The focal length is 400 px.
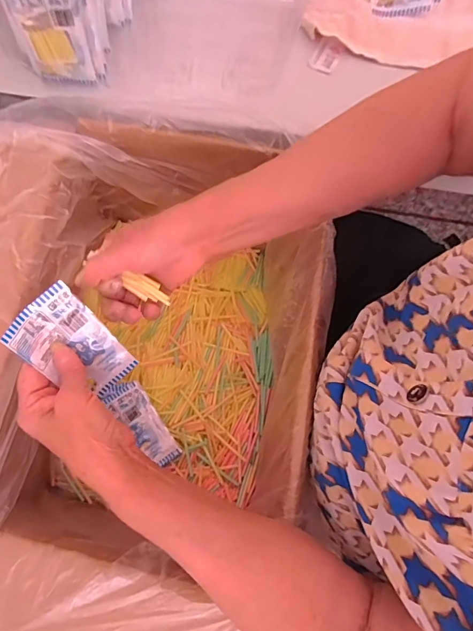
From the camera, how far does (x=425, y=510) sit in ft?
0.742

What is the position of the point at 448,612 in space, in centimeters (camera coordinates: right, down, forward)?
(10.9, 15.8, 20.4)

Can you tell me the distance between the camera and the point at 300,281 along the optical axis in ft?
1.306

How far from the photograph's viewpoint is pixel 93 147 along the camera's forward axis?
394 mm

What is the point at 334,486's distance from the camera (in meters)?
0.313

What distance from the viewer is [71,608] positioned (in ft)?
0.806

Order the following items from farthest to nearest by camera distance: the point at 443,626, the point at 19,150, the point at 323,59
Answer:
the point at 323,59 → the point at 19,150 → the point at 443,626

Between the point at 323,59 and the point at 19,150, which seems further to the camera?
the point at 323,59

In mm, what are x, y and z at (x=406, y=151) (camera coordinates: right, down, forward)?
(116, -111, 323)

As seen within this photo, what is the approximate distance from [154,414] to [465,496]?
328 millimetres

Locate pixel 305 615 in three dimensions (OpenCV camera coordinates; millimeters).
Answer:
(42, 195, 237)

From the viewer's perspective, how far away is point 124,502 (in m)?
0.256

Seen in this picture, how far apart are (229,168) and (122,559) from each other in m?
0.386

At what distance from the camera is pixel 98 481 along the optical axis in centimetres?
25.5

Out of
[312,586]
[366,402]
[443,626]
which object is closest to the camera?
[443,626]

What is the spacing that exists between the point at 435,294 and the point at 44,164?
1.108 feet

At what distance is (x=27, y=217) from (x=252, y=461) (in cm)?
35.8

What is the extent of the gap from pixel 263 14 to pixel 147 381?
1.450 ft

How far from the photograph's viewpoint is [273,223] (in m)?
0.355

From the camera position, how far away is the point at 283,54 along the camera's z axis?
494mm

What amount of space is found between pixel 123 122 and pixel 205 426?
340mm

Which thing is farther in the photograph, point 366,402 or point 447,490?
point 366,402

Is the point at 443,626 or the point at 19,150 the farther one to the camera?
the point at 19,150
